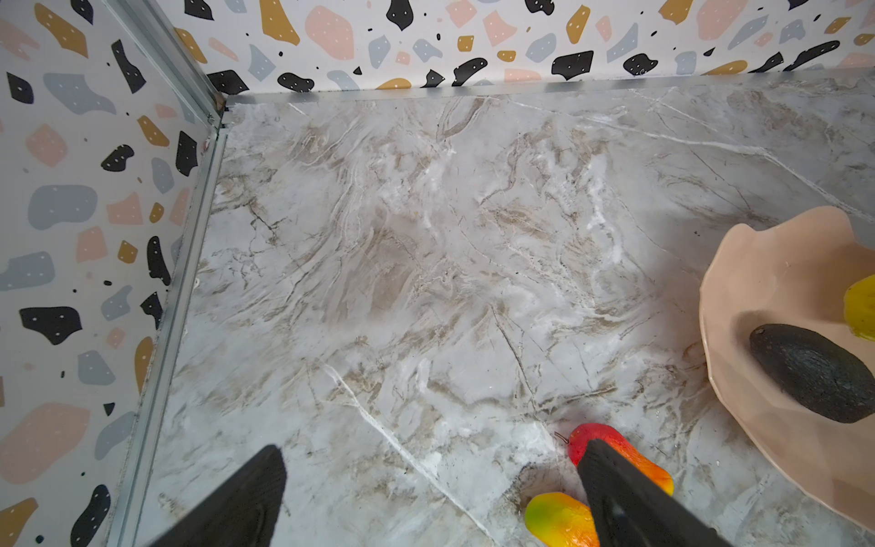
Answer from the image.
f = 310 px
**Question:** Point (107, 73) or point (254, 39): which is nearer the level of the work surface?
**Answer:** point (254, 39)

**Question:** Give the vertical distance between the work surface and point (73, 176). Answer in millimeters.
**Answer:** 79

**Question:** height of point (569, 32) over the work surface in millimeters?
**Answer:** 43

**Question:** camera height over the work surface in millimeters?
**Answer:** 313

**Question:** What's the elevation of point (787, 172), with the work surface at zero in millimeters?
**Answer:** 0

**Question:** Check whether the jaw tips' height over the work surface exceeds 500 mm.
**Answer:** No

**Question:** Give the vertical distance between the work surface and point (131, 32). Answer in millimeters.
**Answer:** 86

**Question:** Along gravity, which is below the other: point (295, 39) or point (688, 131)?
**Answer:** point (688, 131)

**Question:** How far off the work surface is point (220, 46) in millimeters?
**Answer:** 47

